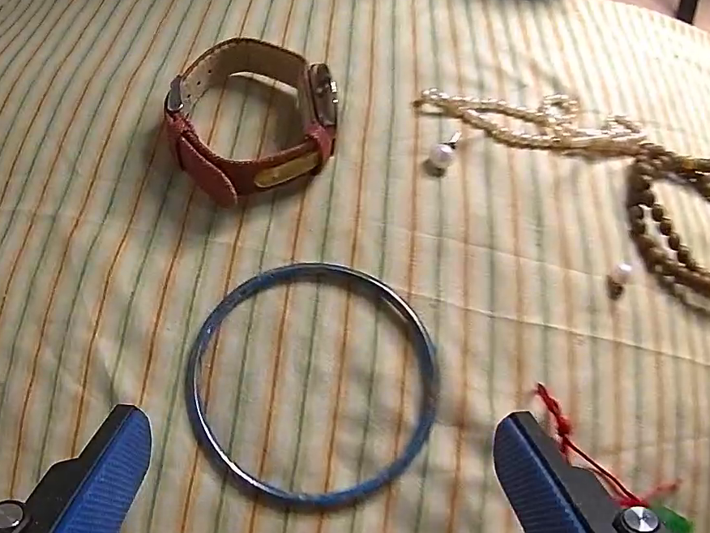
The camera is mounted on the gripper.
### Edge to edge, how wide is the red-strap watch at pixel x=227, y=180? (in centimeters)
5.6

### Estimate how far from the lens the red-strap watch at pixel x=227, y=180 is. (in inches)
5.8

